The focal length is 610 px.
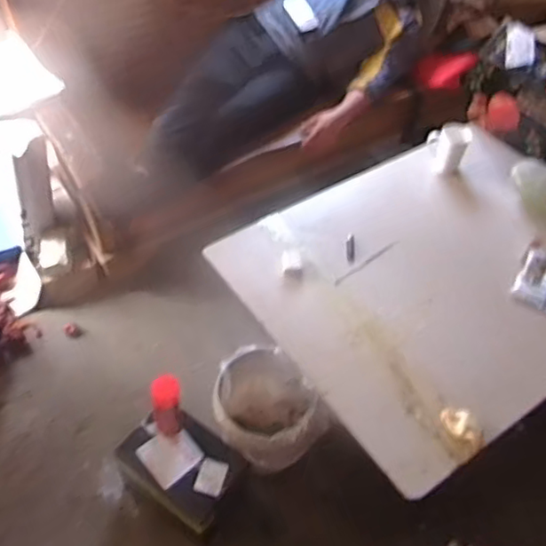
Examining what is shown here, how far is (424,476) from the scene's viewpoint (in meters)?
1.229

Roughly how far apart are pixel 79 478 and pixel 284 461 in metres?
0.553

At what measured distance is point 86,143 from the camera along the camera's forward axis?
1.761 metres

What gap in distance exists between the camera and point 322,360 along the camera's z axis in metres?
1.352

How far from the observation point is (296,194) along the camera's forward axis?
6.838 feet

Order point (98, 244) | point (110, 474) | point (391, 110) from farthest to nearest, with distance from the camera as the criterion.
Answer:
point (391, 110) → point (98, 244) → point (110, 474)

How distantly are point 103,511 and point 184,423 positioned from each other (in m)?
0.312

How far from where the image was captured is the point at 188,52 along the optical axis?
83.81 inches

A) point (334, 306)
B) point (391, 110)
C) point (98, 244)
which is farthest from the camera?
point (391, 110)

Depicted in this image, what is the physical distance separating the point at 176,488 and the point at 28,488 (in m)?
0.443

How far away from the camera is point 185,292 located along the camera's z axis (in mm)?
2001

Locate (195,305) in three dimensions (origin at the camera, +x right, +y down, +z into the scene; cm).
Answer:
(-25.1, 10.6, 198.7)

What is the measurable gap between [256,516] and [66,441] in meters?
0.554

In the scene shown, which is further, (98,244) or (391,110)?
(391,110)

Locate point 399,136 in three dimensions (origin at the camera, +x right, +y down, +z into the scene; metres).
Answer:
(0.430, -0.467, 2.078)

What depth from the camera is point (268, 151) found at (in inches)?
80.27

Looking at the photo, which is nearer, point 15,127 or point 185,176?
point 15,127

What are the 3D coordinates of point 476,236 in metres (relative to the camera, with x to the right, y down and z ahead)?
(0.547, -0.098, 1.642)

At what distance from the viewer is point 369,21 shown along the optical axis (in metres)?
2.137

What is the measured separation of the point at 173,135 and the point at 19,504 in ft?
3.636

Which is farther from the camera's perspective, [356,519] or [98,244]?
[98,244]

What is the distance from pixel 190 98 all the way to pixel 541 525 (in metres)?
1.548

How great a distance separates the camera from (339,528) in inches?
59.31
